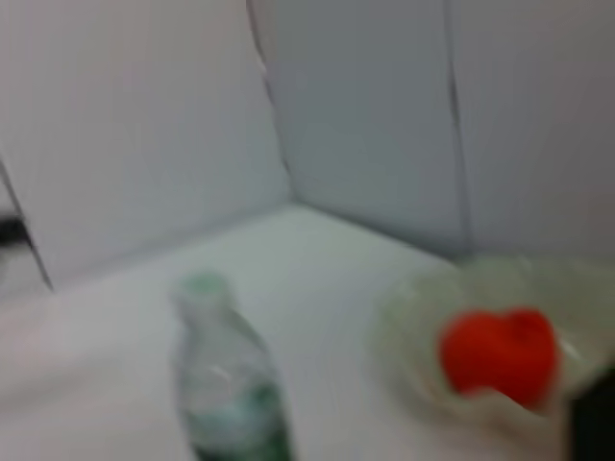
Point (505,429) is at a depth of 39 centimetres.
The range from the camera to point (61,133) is 79 centimetres.
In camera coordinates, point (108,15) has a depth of 78 centimetres.
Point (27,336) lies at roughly 64 centimetres from the camera.
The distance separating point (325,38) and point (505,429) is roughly 53 centimetres.
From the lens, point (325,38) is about 74 centimetres away.
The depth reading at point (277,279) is 66 centimetres.
